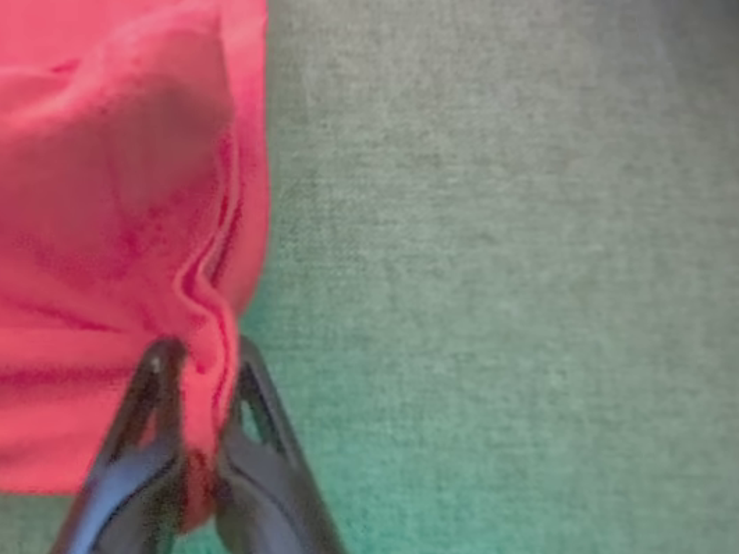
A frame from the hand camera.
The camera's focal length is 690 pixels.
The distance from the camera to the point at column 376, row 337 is 12.2 cm.
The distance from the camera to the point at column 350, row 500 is 11.4 cm.
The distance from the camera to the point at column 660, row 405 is 13.1 cm.
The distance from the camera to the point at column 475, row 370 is 12.5 cm.
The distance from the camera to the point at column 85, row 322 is 10.2 cm.
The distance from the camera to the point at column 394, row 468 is 11.7 cm.
